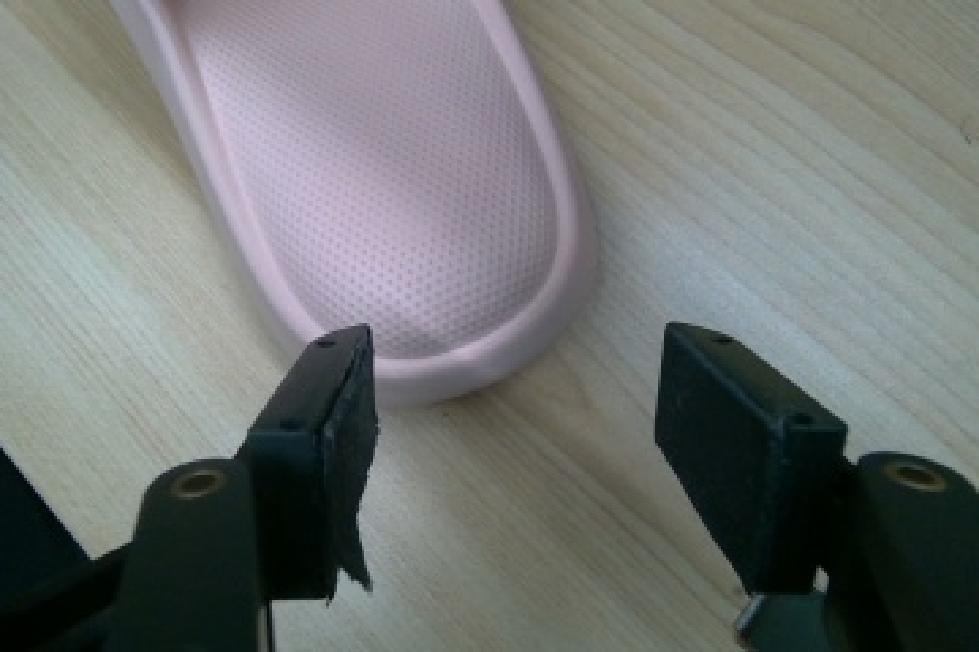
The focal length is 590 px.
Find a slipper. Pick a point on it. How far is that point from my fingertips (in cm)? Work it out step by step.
Where the fingertips would meet: pixel (516, 360), depth ≈ 11.2 cm
Slipper: pixel (379, 158), depth ≈ 13.3 cm
Forward = object depth − fingertip depth = 13.3 − 11.2 = 2.1 cm
Right of the fingertips ≈ -2.9 cm
Down from the fingertips ≈ -4.4 cm
Total distance = √(forward² + right² + down²) = √(2.1² + (-2.9)² + (-4.4)²) = 5.7 cm
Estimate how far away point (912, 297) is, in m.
0.16
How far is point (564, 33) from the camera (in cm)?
17.5
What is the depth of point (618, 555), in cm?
14.6
